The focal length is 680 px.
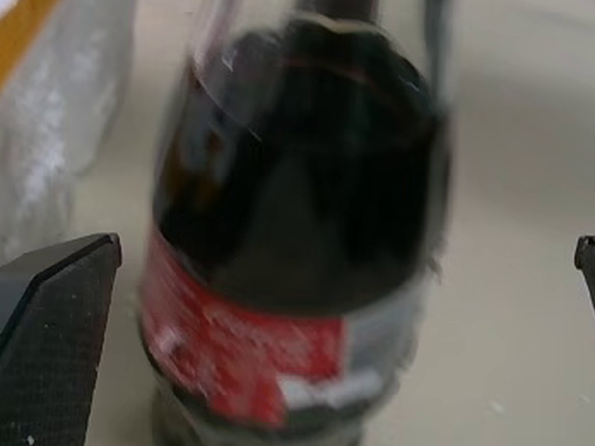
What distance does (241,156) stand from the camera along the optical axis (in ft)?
0.334

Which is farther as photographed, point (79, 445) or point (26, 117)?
point (26, 117)

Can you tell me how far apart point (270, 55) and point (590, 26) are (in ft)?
1.047

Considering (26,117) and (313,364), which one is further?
(26,117)

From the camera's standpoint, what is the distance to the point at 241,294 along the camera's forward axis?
0.366 ft

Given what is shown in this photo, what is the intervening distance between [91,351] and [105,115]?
0.547ft

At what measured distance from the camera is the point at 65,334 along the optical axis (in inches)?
3.19

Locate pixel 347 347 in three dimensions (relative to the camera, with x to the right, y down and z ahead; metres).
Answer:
(0.009, 0.022, 0.119)

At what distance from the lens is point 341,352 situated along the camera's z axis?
12.0cm

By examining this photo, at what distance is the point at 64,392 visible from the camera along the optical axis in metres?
0.079

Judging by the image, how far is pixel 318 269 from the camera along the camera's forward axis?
0.107 m

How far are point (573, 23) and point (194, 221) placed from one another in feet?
1.038

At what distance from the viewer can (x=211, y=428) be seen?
13.8 centimetres

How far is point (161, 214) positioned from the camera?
0.119m

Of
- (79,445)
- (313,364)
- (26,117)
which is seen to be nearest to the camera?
(79,445)

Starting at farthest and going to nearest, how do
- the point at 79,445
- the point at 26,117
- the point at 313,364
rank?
the point at 26,117 → the point at 313,364 → the point at 79,445

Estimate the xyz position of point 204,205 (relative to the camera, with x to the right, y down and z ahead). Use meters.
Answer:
(-0.015, -0.003, 0.109)

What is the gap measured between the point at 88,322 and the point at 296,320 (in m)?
0.036

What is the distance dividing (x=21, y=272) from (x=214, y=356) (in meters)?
0.049

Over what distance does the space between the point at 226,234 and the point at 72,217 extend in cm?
13.3

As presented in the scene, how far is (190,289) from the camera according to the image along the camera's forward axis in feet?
0.383

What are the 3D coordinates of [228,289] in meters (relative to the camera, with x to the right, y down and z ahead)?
(-0.011, 0.011, 0.112)
